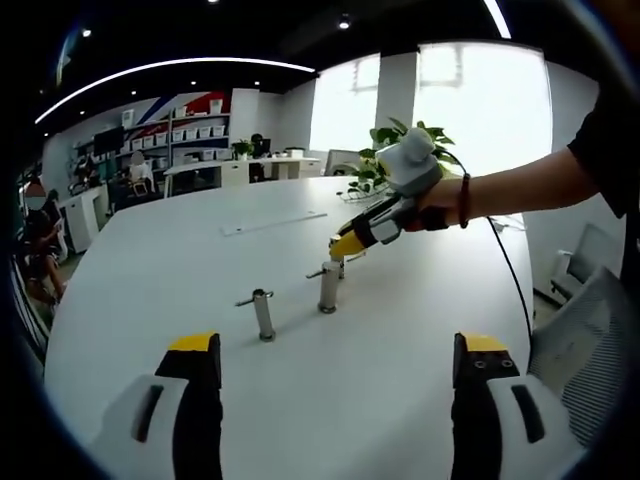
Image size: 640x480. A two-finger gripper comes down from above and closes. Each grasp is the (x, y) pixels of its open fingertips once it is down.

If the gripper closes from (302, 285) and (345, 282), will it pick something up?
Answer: Yes

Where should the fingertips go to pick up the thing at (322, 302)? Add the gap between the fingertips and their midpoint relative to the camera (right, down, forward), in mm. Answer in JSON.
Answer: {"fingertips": [[297, 277], [352, 297]], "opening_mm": 75, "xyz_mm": [-10, 52, 248]}

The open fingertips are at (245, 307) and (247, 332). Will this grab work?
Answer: Yes

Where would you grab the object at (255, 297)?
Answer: [[224, 311], [294, 321]]

